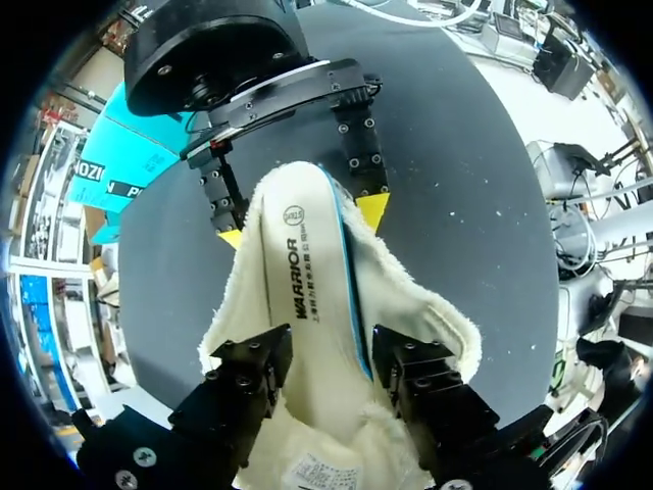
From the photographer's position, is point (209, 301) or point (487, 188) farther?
point (209, 301)

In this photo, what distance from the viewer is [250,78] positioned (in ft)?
0.261

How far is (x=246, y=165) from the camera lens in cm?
19.1

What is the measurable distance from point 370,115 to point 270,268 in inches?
4.15

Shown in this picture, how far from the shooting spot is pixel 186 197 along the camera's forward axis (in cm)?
20.7

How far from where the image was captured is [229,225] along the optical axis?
0.128 m

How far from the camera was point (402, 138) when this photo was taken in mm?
161

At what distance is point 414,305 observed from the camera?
90mm

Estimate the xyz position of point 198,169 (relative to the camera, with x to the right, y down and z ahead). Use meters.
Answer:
(-0.159, -0.096, 0.208)

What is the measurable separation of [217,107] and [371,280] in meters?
0.131

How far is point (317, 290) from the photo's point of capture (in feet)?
0.394

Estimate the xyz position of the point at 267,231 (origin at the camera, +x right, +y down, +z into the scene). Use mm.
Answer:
(-41, -12, 131)

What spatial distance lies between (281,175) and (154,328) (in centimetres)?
27.2

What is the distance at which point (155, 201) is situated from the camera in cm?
22.4

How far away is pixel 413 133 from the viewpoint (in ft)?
0.523

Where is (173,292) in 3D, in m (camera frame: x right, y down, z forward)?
(-0.185, 0.049, 0.199)

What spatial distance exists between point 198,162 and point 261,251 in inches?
2.96

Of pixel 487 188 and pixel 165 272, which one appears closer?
pixel 487 188

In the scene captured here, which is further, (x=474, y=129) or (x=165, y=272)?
(x=165, y=272)

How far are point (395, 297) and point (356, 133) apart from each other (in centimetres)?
8.5

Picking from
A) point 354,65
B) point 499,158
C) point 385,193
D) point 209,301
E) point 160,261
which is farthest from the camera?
point 160,261

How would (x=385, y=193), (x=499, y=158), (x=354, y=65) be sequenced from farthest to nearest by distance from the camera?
(x=499, y=158)
(x=385, y=193)
(x=354, y=65)

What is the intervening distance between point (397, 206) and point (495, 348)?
14.6 centimetres
